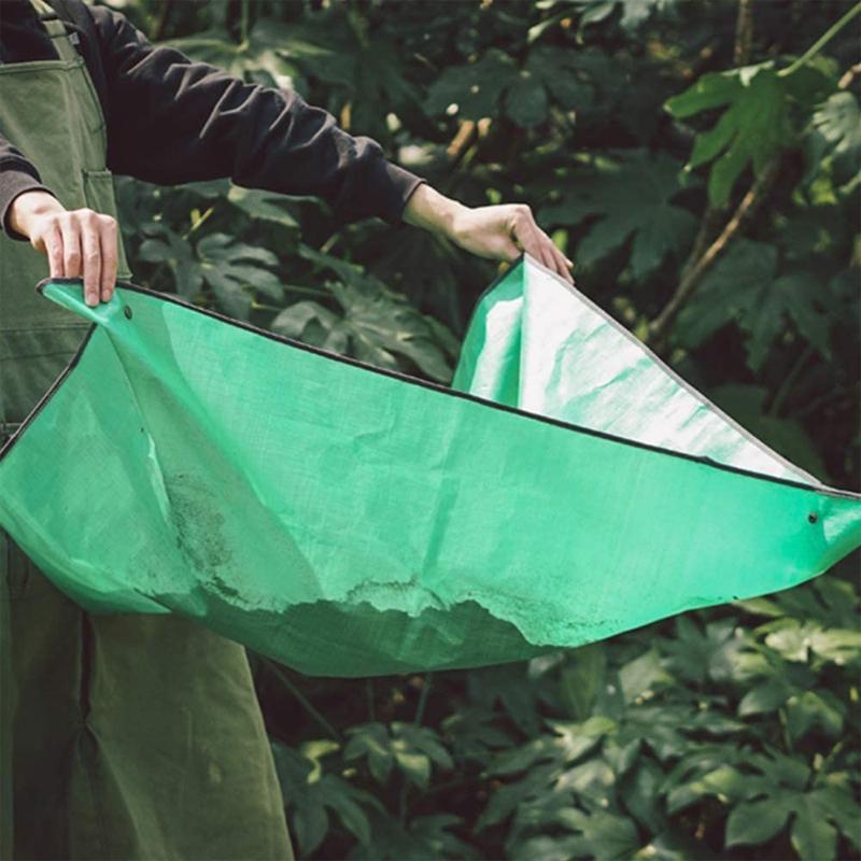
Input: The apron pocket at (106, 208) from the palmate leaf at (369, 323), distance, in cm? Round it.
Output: Approx. 99 centimeters
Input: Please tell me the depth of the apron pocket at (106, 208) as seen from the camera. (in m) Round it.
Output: Approx. 2.48 meters
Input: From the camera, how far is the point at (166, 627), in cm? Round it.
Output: Approx. 251 centimeters
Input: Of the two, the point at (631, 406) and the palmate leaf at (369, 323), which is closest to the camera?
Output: The point at (631, 406)
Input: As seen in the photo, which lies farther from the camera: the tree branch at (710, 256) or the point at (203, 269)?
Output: The tree branch at (710, 256)
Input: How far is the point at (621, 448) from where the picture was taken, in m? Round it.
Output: Approx. 2.22 meters
